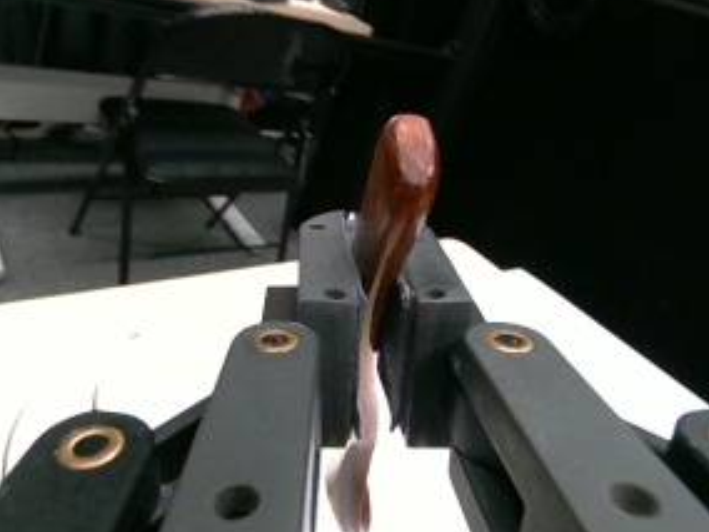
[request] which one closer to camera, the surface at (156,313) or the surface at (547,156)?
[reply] surface at (156,313)
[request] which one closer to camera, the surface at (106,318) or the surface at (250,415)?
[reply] surface at (250,415)
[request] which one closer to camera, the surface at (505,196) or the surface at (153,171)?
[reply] surface at (153,171)
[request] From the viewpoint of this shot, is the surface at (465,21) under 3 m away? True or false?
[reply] true
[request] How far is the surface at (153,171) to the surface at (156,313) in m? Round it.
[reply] 0.72
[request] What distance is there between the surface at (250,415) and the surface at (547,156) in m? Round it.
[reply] 1.31
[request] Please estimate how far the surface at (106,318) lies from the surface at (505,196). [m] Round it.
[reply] 1.12
